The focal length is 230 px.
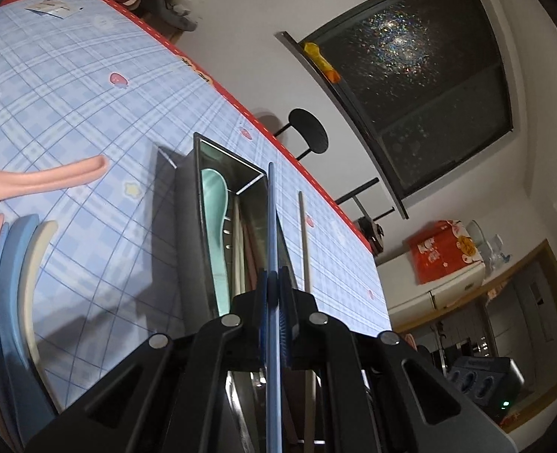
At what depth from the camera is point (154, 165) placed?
0.176 m

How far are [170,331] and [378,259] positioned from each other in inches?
86.89

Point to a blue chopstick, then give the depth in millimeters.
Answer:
[271, 218], 162 millimeters

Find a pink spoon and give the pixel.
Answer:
(46,178)

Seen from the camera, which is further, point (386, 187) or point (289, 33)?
point (386, 187)

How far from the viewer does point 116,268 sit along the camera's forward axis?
0.380 ft

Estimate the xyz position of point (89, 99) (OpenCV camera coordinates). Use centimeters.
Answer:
(-17.1, -11.4, 13.1)

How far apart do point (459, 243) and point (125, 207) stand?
2.051 m

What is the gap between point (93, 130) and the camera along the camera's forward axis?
13.1 cm

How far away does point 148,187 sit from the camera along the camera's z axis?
0.536ft

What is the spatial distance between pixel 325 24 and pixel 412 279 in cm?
184.0

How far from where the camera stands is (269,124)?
114.9 cm

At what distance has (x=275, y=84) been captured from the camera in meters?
0.988

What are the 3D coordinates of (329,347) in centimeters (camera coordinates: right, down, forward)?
(1.6, 3.9, 6.6)

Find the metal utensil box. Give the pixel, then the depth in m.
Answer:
(196,203), 0.147 m

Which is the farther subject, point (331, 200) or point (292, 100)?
point (292, 100)

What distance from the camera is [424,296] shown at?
1.455m

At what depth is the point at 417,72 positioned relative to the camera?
96.5cm

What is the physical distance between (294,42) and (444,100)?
1079mm

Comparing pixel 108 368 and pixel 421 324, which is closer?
pixel 108 368
